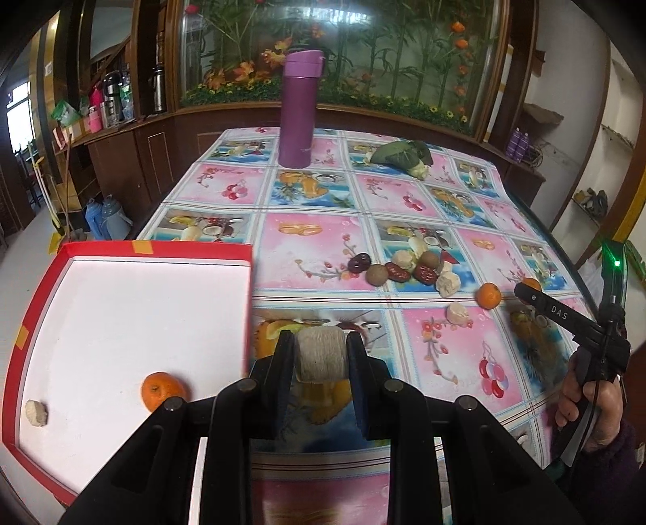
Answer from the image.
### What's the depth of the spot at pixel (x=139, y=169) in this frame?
1.039 m

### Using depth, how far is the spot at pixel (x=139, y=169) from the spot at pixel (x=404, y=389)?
1.553 m

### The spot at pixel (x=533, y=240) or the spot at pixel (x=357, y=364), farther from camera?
the spot at pixel (x=533, y=240)

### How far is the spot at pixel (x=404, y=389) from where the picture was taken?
0.073 m

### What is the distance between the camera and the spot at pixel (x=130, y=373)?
0.145 m

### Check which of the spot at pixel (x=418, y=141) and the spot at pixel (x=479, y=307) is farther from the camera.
the spot at pixel (x=418, y=141)

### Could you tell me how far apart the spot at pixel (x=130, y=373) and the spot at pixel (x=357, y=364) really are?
0.182 m

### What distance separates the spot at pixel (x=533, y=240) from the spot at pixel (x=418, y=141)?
0.331 m

